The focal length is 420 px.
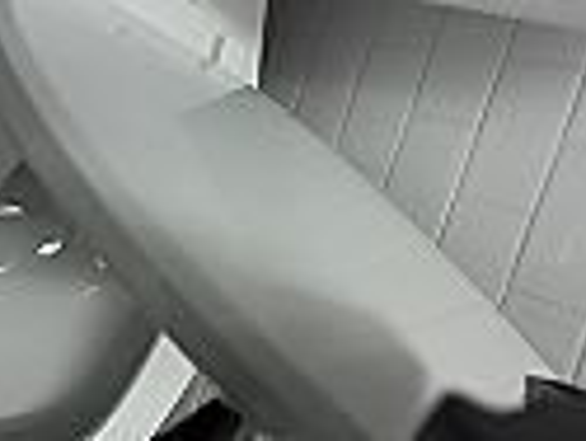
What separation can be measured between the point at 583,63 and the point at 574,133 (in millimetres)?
76

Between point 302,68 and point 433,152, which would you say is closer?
point 433,152

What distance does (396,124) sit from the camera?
52.1cm

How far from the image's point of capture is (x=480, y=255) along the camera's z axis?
0.459 meters

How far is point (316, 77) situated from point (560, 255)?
378mm

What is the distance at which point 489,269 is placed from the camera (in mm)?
453

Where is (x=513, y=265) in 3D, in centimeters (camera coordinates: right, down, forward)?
(23.9, 4.8, 44.4)

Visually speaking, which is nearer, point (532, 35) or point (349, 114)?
point (532, 35)

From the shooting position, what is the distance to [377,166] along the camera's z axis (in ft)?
1.727

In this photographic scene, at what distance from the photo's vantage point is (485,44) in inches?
18.92

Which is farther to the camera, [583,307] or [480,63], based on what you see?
[480,63]

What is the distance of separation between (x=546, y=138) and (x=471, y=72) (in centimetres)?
11.4

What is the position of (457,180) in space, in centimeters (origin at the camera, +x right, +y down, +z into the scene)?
(19.0, -4.6, 47.9)

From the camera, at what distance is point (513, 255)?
445mm

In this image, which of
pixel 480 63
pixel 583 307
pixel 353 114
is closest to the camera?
pixel 583 307

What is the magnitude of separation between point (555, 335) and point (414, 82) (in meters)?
0.328

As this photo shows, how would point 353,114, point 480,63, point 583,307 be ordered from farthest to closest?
point 353,114, point 480,63, point 583,307

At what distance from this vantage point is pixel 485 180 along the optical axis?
46.5 centimetres

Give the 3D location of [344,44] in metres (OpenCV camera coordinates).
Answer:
(0.070, -0.237, 0.569)

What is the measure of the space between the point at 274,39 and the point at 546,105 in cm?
38.9

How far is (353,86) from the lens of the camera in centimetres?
55.8

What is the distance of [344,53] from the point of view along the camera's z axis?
568mm

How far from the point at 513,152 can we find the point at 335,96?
0.239 metres
